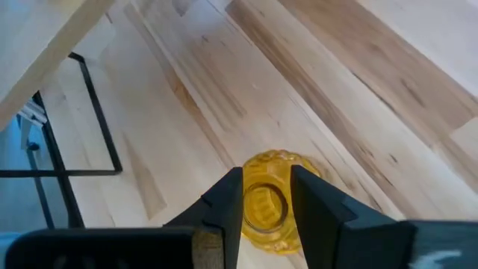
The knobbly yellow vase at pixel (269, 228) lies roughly 30 mm from the fingertips.
